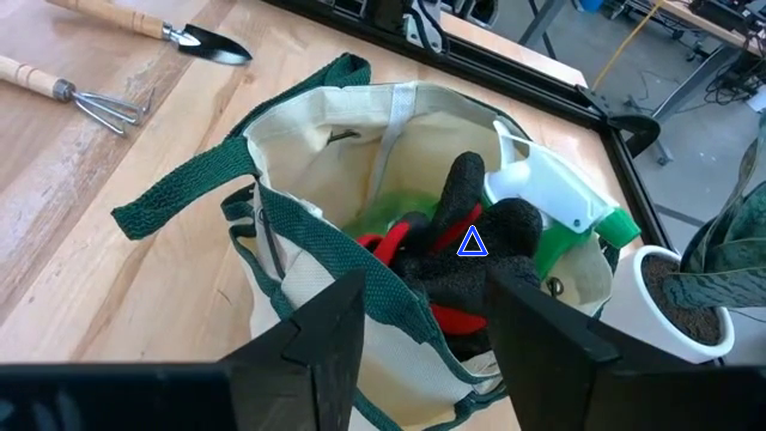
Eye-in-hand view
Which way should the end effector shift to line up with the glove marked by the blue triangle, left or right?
right

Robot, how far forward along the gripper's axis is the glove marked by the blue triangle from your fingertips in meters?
0.060

